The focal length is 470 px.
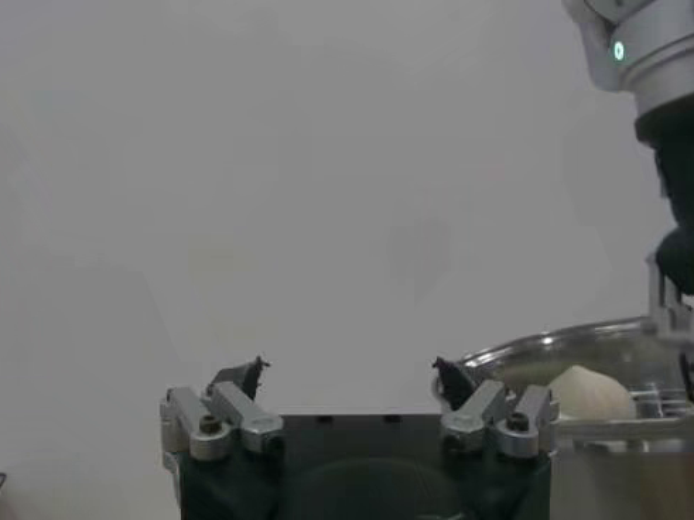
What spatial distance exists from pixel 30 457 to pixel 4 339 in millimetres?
168

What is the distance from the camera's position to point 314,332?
0.66 metres

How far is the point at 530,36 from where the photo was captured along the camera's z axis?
0.68 meters

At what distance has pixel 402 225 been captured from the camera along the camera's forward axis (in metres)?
0.67

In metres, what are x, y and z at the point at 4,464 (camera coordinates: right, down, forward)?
(-0.480, 0.286, 0.623)

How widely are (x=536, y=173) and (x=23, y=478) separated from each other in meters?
0.85

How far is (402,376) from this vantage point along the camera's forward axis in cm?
66.3

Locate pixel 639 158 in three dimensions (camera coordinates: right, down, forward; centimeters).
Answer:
(42.4, -14.6, 68.9)

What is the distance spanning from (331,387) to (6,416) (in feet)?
1.50

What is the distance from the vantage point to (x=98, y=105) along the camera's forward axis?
0.64 m

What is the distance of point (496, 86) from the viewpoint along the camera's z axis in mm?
678

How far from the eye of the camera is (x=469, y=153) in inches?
26.53

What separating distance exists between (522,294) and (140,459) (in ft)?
1.93

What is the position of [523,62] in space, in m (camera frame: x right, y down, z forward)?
(0.255, -0.285, 0.682)

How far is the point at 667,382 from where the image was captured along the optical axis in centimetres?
43.3

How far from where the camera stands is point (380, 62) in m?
0.67

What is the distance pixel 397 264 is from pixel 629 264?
13.15 inches

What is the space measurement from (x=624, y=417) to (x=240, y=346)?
18.02 inches
